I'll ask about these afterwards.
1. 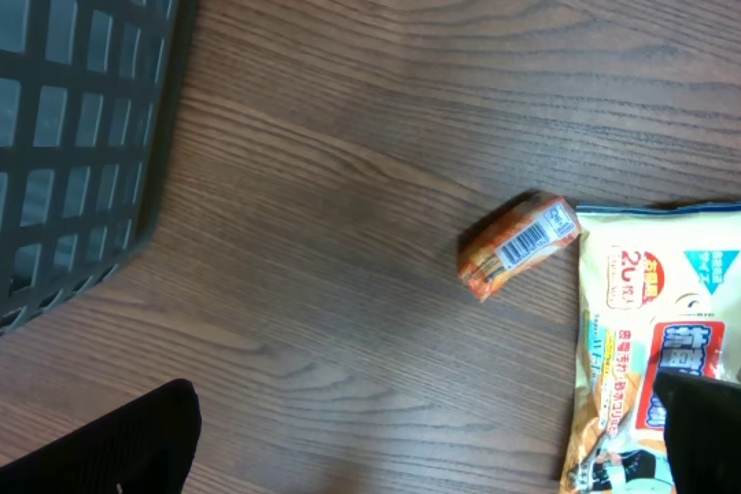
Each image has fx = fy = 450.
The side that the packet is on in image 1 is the right.
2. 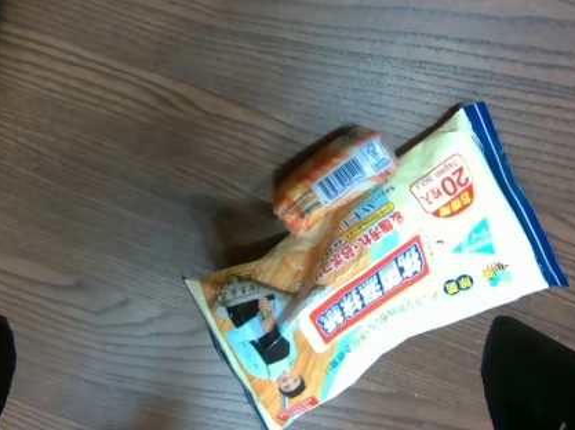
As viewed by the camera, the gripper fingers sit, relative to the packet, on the left.
